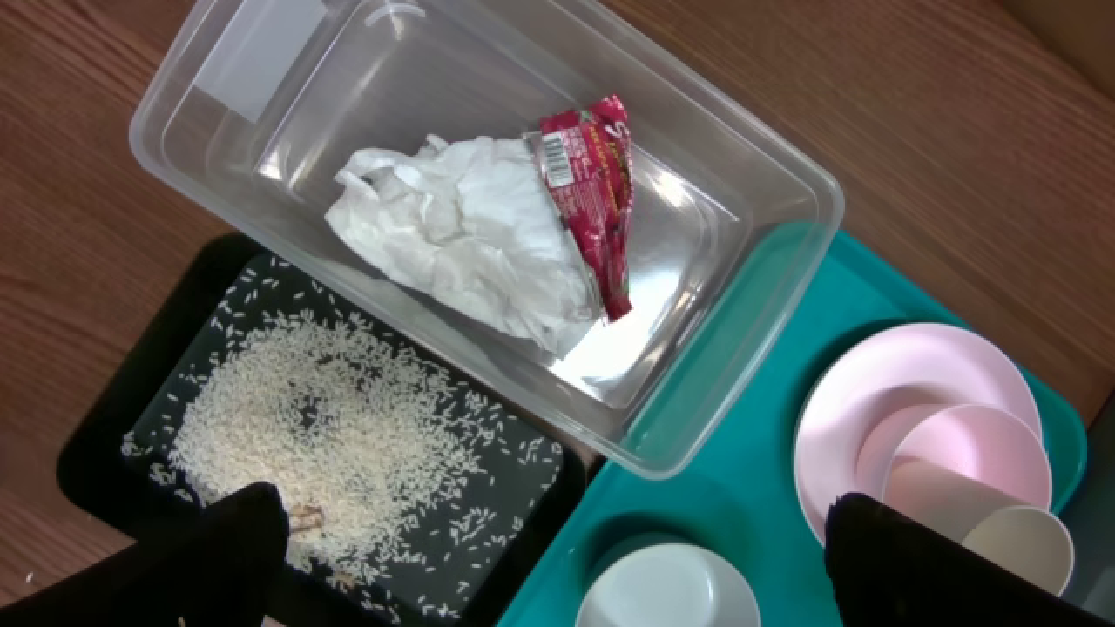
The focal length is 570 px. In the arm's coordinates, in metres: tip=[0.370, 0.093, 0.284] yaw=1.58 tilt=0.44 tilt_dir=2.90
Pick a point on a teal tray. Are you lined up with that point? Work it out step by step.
Teal tray: at (725, 505)
Spot straight below the gripper: (508, 350)
Gap right in the picture ≈ 0.155 m
Gap up in the picture ≈ -0.110 m
Picture right, in the arm's axes = (cos(yaw), sin(yaw)) = (cos(1.58), sin(1.58)) = (-0.009, 1.000)
Picture up, in the arm's axes = (-sin(yaw), cos(yaw)) = (-1.000, -0.009)
Move = gap right * picture right + gap up * picture up = 0.155 * (-0.009, 1.000) + (-0.110) * (-1.000, -0.009) = (0.109, 0.156) m
Target = tip + move = (0.370, 0.093) + (0.109, 0.156) = (0.479, 0.249) m
Distance to move = sqrt(0.109^2 + 0.156^2) = 0.190 m
Lined up (within 0.02 m)? 0.190 >= 0.02, so no
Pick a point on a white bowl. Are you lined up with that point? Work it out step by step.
White bowl: at (671, 586)
Spot straight below the gripper: (508, 350)
Gap right in the picture ≈ 0.115 m
Gap up in the picture ≈ -0.165 m
Picture right, in the arm's axes = (cos(yaw), sin(yaw)) = (cos(1.58), sin(1.58)) = (-0.009, 1.000)
Picture up, in the arm's axes = (-sin(yaw), cos(yaw)) = (-1.000, -0.009)
Move = gap right * picture right + gap up * picture up = 0.115 * (-0.009, 1.000) + (-0.165) * (-1.000, -0.009) = (0.164, 0.116) m
Target = tip + move = (0.370, 0.093) + (0.164, 0.116) = (0.534, 0.209) m
Distance to move = sqrt(0.164^2 + 0.116^2) = 0.201 m
Lined up (within 0.02 m)? 0.201 >= 0.02, so no
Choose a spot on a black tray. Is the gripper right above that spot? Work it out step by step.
Black tray: at (107, 485)
Spot straight below the gripper: (508, 350)
Gap right in the picture ≈ -0.254 m
Gap up in the picture ≈ -0.087 m
Picture right, in the arm's axes = (cos(yaw), sin(yaw)) = (cos(1.58), sin(1.58)) = (-0.009, 1.000)
Picture up, in the arm's axes = (-sin(yaw), cos(yaw)) = (-1.000, -0.009)
Move = gap right * picture right + gap up * picture up = -0.254 * (-0.009, 1.000) + (-0.087) * (-1.000, -0.009) = (0.089, -0.253) m
Target = tip + move = (0.370, 0.093) + (0.089, -0.253) = (0.459, -0.160) m
Distance to move = sqrt(0.089^2 + (-0.253)^2) = 0.268 m
Lined up (within 0.02 m)? 0.268 >= 0.02, so no
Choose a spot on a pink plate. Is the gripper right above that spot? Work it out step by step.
Pink plate: at (924, 364)
Spot straight below the gripper: (508, 350)
Gap right in the picture ≈ 0.294 m
Gap up in the picture ≈ -0.008 m
Picture right, in the arm's axes = (cos(yaw), sin(yaw)) = (cos(1.58), sin(1.58)) = (-0.009, 1.000)
Picture up, in the arm's axes = (-sin(yaw), cos(yaw)) = (-1.000, -0.009)
Move = gap right * picture right + gap up * picture up = 0.294 * (-0.009, 1.000) + (-0.008) * (-1.000, -0.009) = (0.005, 0.294) m
Target = tip + move = (0.370, 0.093) + (0.005, 0.294) = (0.375, 0.387) m
Distance to move = sqrt(0.005^2 + 0.294^2) = 0.294 m
Lined up (within 0.02 m)? 0.294 >= 0.02, so no
